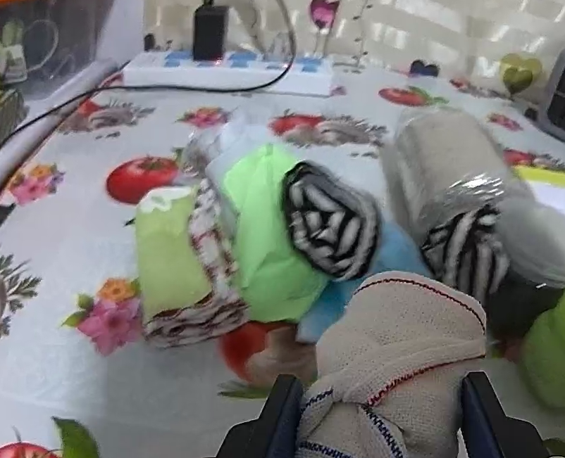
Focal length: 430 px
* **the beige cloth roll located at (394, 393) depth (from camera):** 3.8 inches
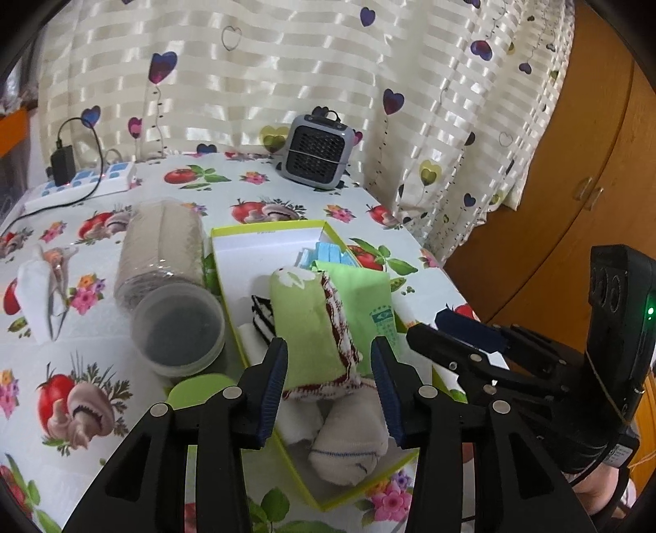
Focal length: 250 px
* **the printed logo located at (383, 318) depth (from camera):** 8.6 inches
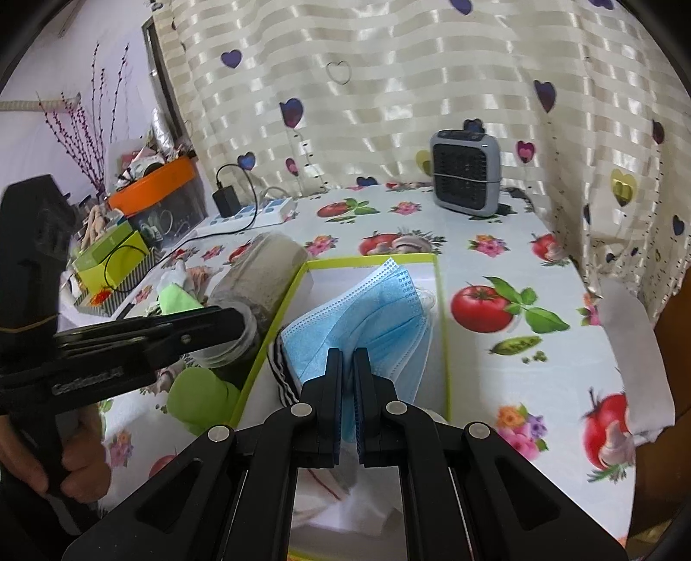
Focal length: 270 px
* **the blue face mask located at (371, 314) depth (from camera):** 5.2 inches
